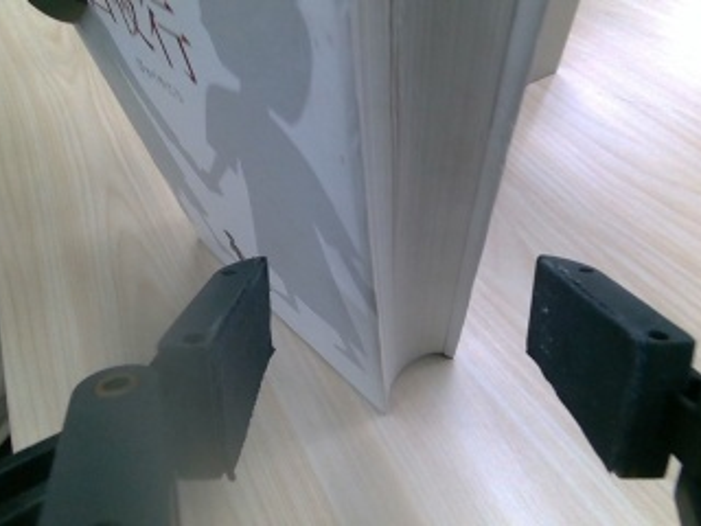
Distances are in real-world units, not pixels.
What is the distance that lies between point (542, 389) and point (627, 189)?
0.141 metres

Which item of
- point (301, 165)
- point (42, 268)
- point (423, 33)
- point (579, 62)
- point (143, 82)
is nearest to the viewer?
point (423, 33)

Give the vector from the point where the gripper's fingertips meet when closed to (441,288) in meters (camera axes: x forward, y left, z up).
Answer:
(0.061, -0.022, -0.003)

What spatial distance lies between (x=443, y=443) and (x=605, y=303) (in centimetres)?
13.6

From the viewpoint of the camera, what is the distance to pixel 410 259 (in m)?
0.149

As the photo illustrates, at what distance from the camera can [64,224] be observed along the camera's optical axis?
283 mm

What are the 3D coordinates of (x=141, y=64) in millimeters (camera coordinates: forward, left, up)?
(166, 73, 69)

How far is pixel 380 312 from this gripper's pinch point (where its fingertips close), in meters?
0.039

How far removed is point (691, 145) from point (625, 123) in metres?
0.040

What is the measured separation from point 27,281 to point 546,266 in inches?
10.63

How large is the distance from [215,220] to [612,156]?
0.786ft

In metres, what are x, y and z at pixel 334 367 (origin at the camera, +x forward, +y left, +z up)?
(0.217, 0.007, -0.047)

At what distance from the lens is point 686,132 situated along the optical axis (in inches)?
11.80

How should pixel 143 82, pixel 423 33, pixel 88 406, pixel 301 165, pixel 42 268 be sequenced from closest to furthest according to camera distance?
pixel 88 406 → pixel 423 33 → pixel 301 165 → pixel 143 82 → pixel 42 268

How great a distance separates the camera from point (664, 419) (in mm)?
71

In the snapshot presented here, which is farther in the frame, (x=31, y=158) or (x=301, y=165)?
(x=31, y=158)

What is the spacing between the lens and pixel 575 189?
0.277 metres

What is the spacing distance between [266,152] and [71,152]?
0.826 ft

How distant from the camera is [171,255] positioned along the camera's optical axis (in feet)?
0.868

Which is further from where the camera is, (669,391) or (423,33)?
(423,33)

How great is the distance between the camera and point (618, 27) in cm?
38.0

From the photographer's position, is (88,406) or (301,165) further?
(301,165)

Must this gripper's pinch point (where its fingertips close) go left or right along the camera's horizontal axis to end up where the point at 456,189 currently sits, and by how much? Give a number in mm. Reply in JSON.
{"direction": "right", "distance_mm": 19}

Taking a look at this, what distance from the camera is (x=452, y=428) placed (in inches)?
7.89

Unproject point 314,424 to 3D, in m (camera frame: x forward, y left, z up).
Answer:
(0.205, 0.015, -0.069)

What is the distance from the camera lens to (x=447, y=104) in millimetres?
110

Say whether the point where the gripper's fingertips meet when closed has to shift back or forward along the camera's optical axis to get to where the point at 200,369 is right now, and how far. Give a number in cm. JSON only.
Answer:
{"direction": "back", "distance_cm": 4.3}
